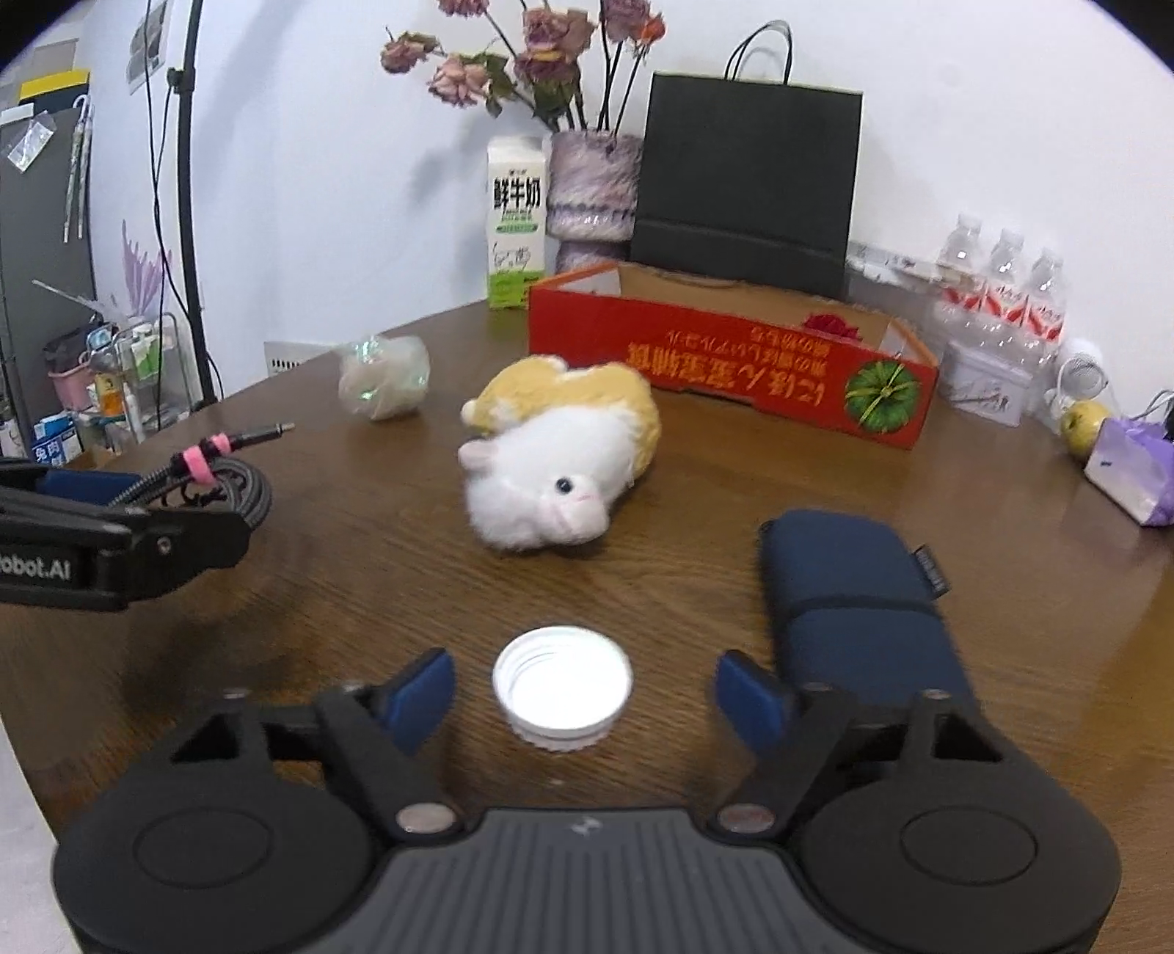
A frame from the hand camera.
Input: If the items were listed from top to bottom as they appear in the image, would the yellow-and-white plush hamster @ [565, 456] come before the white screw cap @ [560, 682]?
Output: Yes
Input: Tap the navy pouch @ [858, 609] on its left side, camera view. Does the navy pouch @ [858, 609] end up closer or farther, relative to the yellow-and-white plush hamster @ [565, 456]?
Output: Farther
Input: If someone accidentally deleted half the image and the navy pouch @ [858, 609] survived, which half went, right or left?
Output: Left
